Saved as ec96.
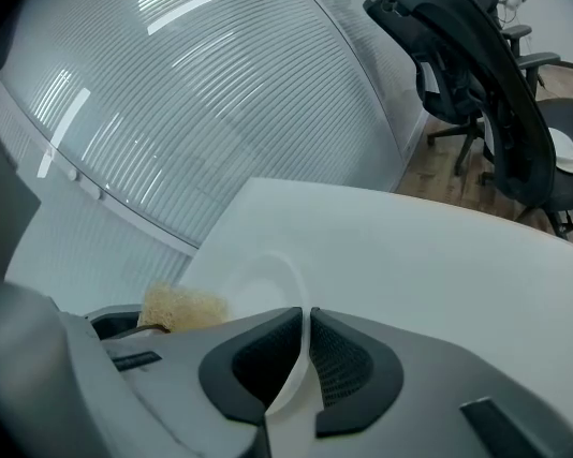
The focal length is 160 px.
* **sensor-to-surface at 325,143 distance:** 609 mm.
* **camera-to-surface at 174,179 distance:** 417 mm.
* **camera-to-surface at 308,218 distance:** 176 mm.
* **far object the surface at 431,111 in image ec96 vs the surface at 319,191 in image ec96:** The surface at 431,111 in image ec96.
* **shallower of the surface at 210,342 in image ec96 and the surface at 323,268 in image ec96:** The surface at 210,342 in image ec96.
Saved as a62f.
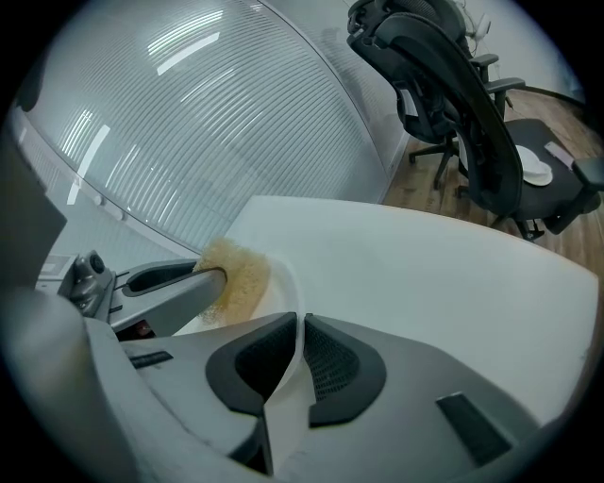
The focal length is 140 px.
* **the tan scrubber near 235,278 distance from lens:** 125 mm.
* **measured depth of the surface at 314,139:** 575 mm.
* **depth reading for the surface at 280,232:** 210 mm.
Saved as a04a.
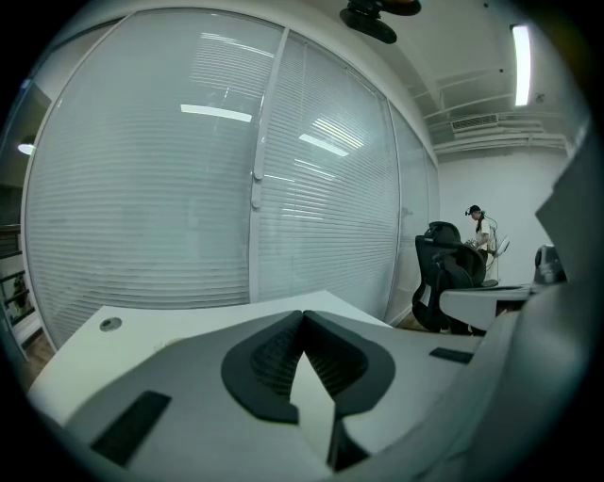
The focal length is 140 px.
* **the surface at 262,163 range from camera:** 459 mm.
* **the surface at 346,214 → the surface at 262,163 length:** 462 mm.
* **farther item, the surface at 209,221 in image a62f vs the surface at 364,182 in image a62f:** The surface at 364,182 in image a62f.
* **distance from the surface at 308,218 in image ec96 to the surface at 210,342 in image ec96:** 143 mm.
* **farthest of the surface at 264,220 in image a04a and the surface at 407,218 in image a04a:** The surface at 407,218 in image a04a.
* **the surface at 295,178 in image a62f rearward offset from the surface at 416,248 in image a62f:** 499 mm.
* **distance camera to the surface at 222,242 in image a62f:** 121 mm.
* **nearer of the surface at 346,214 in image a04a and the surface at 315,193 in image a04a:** The surface at 315,193 in image a04a.
